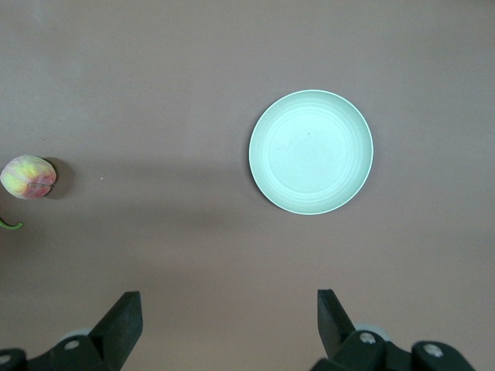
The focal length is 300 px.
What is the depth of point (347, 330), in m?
0.113
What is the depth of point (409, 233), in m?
0.583
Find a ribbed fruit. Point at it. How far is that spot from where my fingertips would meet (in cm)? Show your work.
Where the fingertips would meet: at (229, 295), depth ≈ 16.4 cm
Ribbed fruit: at (29, 177), depth ≈ 50.7 cm
Forward = object depth − fingertip depth = 50.7 − 16.4 = 34.3 cm
Right of the fingertips ≈ -36.5 cm
Down from the fingertips ≈ -7.6 cm
Straight-line distance = √(forward² + right² + down²) = √(34.3² + (-36.5)² + (-7.6)²) = 50.7 cm
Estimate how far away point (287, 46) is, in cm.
53.4
